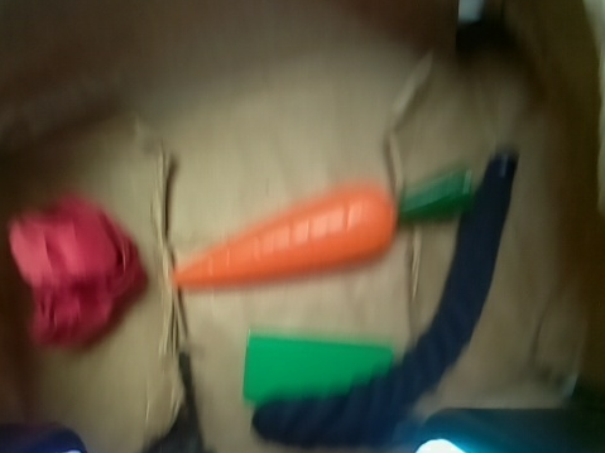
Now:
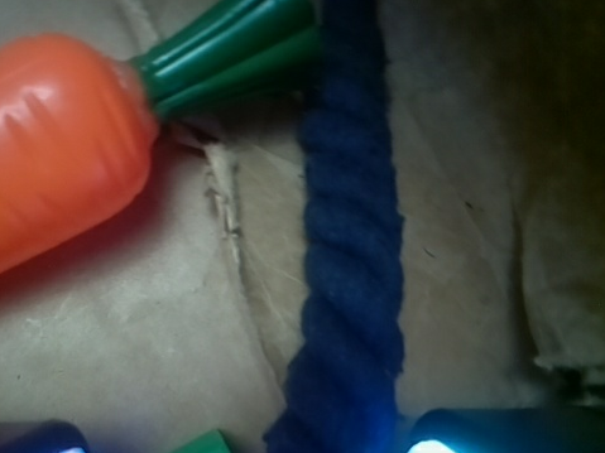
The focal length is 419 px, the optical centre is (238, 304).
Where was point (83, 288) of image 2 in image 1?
[343, 278]
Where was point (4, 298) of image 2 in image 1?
[310, 273]
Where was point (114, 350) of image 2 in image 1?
[349, 306]
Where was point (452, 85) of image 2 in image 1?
[539, 224]
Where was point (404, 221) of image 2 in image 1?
[493, 284]
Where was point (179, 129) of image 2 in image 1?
[401, 218]
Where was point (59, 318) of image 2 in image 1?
[330, 288]
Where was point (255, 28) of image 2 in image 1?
[450, 193]
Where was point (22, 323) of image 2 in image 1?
[315, 286]
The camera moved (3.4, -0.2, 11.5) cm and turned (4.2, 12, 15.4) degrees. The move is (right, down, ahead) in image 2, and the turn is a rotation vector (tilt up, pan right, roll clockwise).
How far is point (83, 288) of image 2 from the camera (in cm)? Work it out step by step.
Same point in image 1: (343, 278)
Lens distortion: small
Corrected for the turn = (343, 278) rotated by (-4.2, -12, -15.4) degrees = (248, 294)
Disparity in x = 248 − 83 = 165 px
Pixels from centre = 248 − 238 = 10 px
Depth = (focal length × move right − pixels from centre × move ahead) / disparity = (419 × 3.4 − 10 × 11.5) / 165 = (1424.6 − 115) / 165 = 1309.6 / 165 = 7.9 cm
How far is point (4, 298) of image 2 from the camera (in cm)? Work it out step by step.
Same point in image 1: (310, 273)
Lens distortion: too large to triangulate
Depth ≈ 7.7 cm
